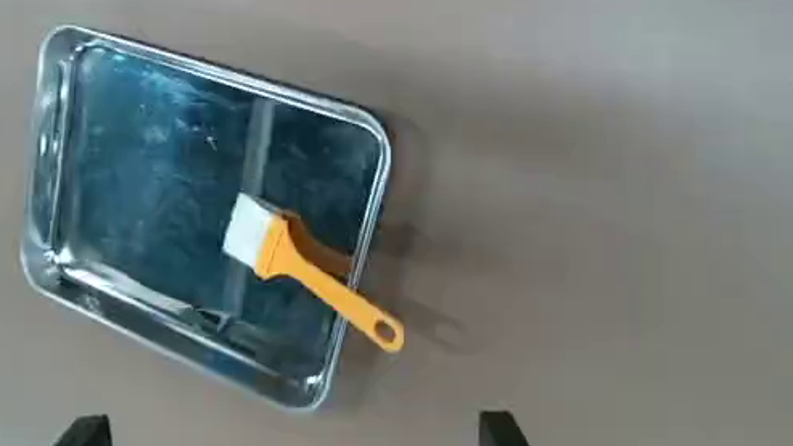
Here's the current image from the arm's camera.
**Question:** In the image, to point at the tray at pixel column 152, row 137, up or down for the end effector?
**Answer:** up

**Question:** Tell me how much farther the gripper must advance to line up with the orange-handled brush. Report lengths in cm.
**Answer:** 25.5

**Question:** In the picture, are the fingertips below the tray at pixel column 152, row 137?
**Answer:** yes

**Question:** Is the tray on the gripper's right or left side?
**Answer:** left

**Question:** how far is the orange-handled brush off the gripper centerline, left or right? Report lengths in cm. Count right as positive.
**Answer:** -4.2

